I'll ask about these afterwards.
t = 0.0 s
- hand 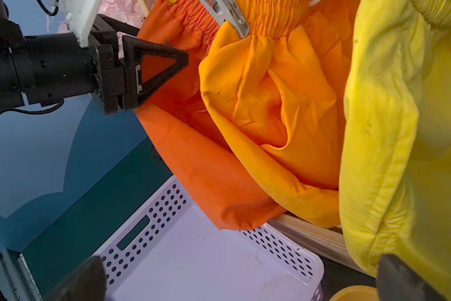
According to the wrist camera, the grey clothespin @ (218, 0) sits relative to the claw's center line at seven centimetres up.
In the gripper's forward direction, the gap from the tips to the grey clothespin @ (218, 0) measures seventeen centimetres.
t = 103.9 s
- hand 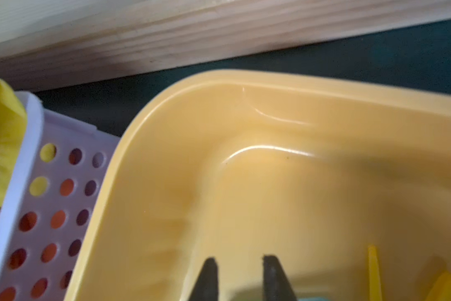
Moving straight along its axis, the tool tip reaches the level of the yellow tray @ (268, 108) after five centimetres.
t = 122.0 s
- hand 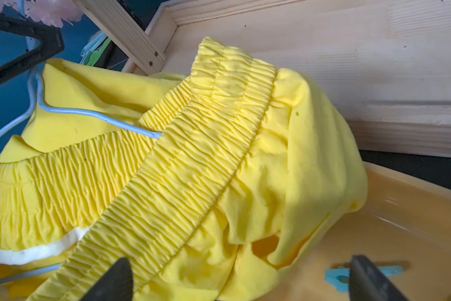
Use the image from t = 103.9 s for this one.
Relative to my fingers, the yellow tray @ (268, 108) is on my right.
